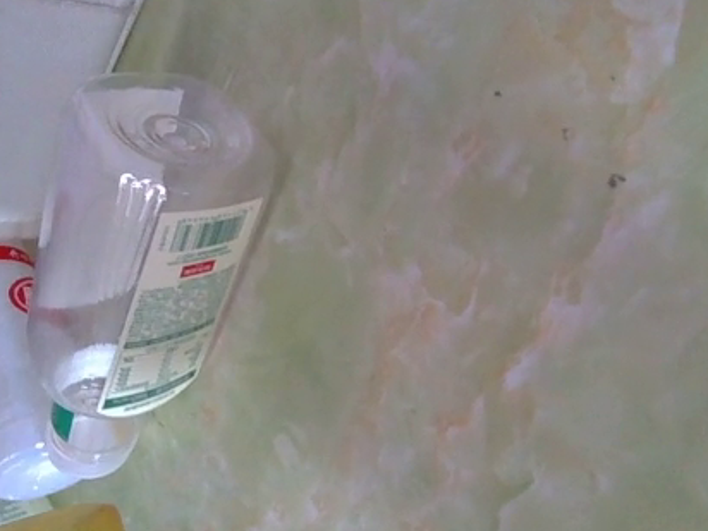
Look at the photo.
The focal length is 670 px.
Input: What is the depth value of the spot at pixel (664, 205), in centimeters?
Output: Close to 15.0 cm.
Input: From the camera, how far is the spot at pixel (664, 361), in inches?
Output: Depth: 6.1 in.
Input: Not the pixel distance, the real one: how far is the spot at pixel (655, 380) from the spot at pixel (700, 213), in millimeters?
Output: Around 43 mm, point to point.
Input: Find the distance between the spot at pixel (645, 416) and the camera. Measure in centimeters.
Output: Roughly 16.0 cm.
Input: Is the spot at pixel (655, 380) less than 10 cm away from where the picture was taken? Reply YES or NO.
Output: NO
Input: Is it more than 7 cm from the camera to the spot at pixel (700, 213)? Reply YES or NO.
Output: YES
